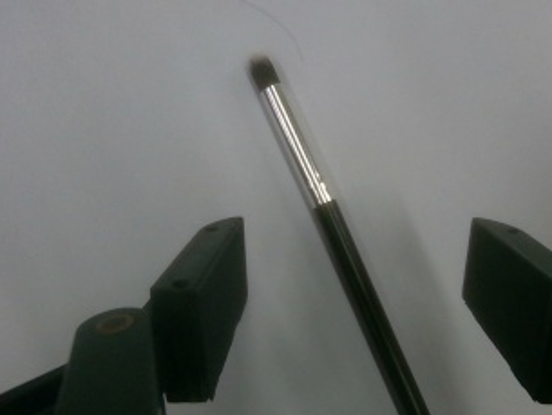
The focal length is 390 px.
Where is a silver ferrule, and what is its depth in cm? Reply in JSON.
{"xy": [286, 125], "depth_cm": 12.7}
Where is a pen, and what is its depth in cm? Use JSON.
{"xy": [332, 225], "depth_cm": 12.3}
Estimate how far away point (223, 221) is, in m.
0.097
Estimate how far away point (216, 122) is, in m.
0.126
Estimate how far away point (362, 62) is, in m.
0.130
